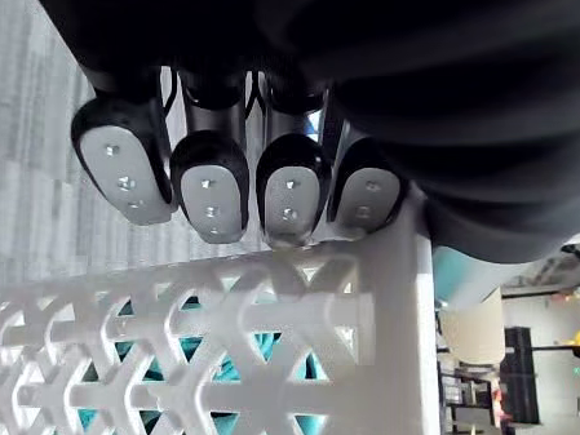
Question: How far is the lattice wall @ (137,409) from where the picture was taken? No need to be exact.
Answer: The lattice wall @ (137,409) sits about 13 cm away.

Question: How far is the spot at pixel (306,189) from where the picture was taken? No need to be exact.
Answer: The spot at pixel (306,189) sits about 10 cm away.

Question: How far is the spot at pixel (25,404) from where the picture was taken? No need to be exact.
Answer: The spot at pixel (25,404) sits about 15 cm away.

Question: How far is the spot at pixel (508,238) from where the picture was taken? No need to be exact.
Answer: The spot at pixel (508,238) sits about 8 cm away.

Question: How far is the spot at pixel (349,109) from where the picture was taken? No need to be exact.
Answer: The spot at pixel (349,109) sits about 6 cm away.

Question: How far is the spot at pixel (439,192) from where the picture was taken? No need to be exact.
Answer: The spot at pixel (439,192) sits about 7 cm away.

